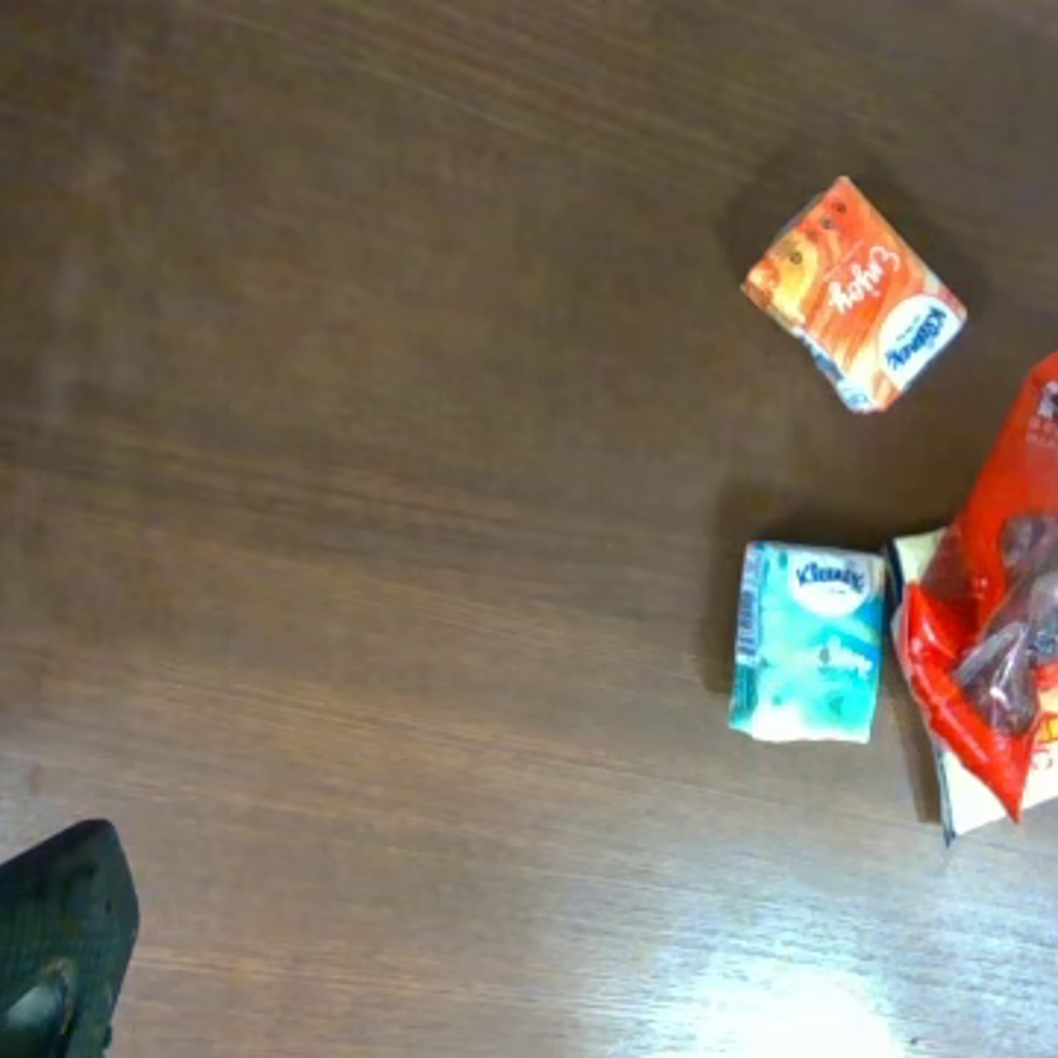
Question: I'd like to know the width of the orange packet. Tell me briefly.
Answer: Approximately 2.9 in.

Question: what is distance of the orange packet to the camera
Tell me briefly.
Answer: Estimated at 14.1 in.

